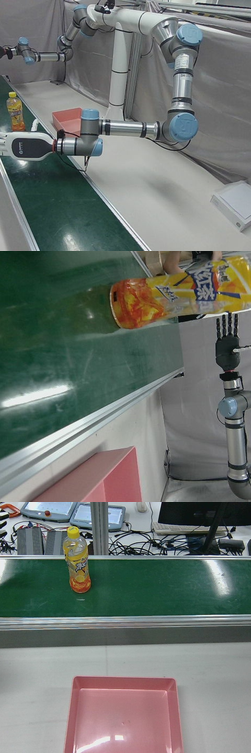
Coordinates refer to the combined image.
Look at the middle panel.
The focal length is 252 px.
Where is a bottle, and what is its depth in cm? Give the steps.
Pixel: (192, 294)
Opposite edges: (198, 269), (206, 313)
Size in the image = √((206 - 198)² + (313 - 269)²) = 45 px
Actual size ≈ 5.7 cm
Depth = focal length · actual size / size in the image = 252 · 5.7 / 45 = 31.9 cm
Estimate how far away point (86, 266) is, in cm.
26.4
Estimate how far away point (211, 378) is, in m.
1.530
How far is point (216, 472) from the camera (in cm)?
154.0
